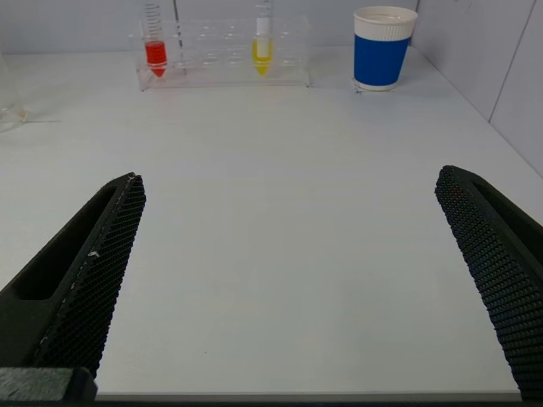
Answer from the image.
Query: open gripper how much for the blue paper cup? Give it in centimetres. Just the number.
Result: 6.4
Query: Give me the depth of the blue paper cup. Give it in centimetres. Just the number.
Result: 45.6
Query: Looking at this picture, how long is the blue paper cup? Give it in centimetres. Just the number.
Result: 10.9
